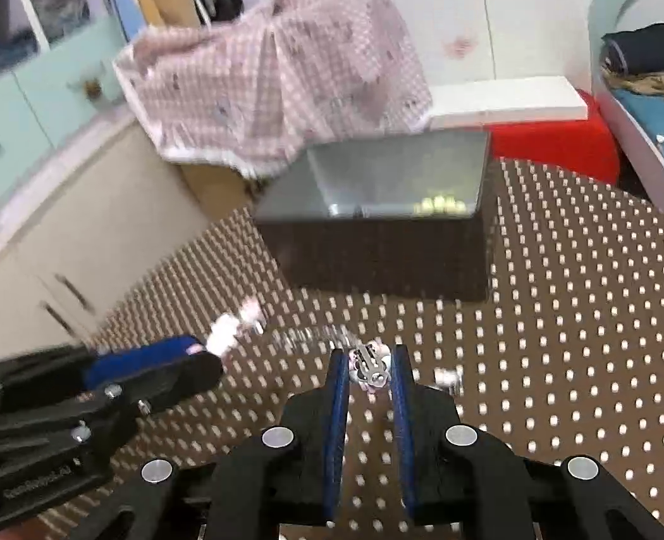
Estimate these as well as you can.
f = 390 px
1. Please determine whether point [316, 522] is closer to the camera than point [522, 114]. Answer in JSON.
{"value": true}
2. So how far is point [548, 183] from point [253, 54], in cm? Answer in JSON.
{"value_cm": 63}
3. Of the two, point [253, 376] and point [253, 54], which is closest to the camera? Answer in JSON.
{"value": "point [253, 376]"}
4. Say how far point [316, 522] is from point [253, 376]. I need it in cm. Answer in JSON.
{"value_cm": 18}
5. how far between point [275, 190] and point [522, 114]
I need it in cm. Answer in JSON.
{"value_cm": 108}
6. Camera-to-point [275, 190] range, in cm? Answer in JSON.
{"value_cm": 27}
